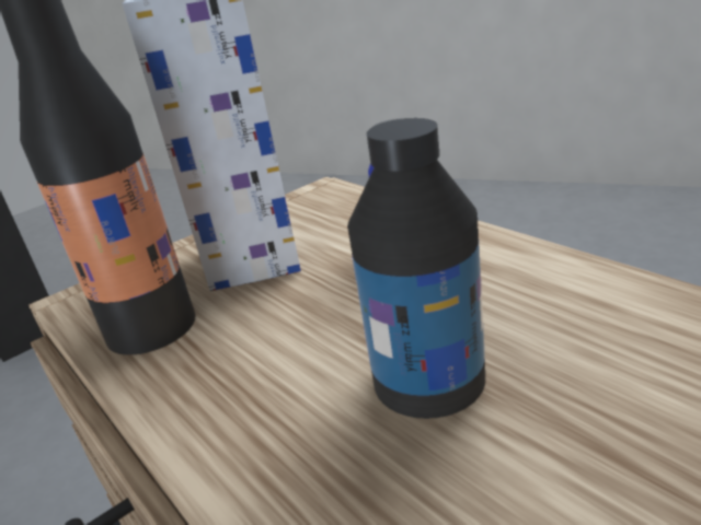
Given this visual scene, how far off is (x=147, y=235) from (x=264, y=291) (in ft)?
0.323

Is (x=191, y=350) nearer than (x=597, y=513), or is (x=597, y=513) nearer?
(x=597, y=513)

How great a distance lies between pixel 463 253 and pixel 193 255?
29.5cm

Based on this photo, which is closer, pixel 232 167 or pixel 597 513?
pixel 597 513

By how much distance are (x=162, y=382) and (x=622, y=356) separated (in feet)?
0.831

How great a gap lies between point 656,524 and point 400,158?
0.561 feet

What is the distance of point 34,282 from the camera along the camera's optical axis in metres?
2.537

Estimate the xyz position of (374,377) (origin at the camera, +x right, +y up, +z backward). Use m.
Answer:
(0.012, -0.059, -0.305)

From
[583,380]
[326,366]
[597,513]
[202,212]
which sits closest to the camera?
[597,513]

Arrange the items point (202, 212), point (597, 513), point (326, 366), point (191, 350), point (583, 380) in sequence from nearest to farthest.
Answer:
point (597, 513)
point (583, 380)
point (326, 366)
point (191, 350)
point (202, 212)

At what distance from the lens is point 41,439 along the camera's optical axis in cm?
207.9

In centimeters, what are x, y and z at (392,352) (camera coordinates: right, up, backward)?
(2.0, -4.2, -27.8)

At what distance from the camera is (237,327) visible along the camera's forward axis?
1.272 feet

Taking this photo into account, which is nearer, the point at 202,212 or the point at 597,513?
the point at 597,513

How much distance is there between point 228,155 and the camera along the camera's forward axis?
0.392 m

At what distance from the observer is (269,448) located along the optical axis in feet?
0.950

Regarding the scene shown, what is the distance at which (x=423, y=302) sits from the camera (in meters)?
0.259

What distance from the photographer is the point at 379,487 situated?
10.25 inches

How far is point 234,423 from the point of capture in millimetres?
309

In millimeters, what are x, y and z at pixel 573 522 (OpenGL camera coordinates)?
(86, -101, -232)

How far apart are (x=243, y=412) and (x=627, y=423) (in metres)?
0.186

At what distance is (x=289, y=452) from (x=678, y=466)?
0.169 meters

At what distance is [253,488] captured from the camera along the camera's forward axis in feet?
0.886
